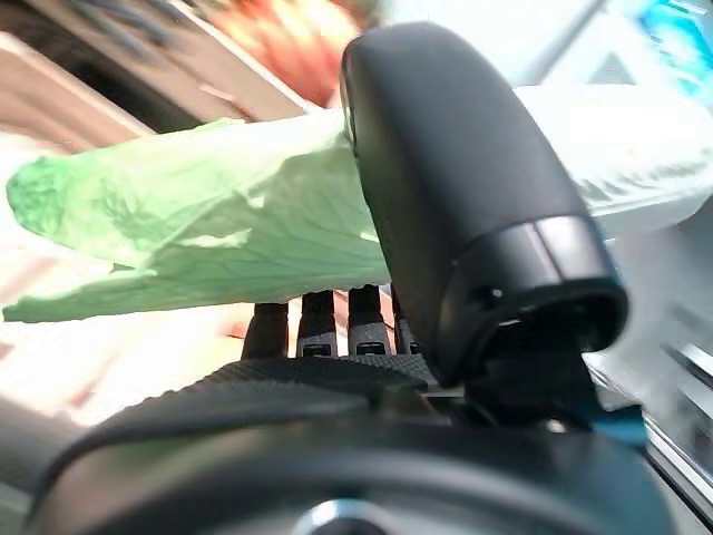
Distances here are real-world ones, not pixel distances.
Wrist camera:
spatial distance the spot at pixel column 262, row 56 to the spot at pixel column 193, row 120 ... 0.142 metres
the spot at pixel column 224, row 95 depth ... 0.465 metres
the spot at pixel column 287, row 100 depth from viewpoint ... 0.458 metres
